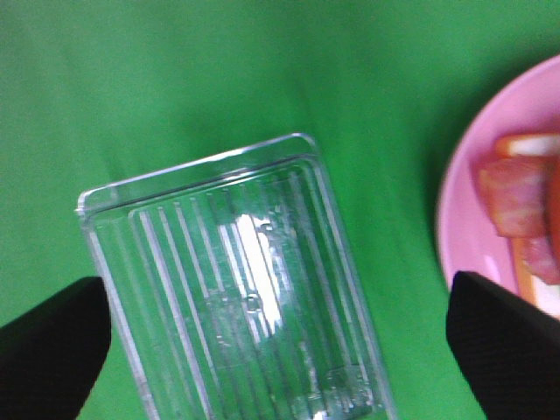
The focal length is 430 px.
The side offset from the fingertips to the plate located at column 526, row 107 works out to 0.150 m to the right.
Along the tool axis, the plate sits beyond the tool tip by 0.156 m.
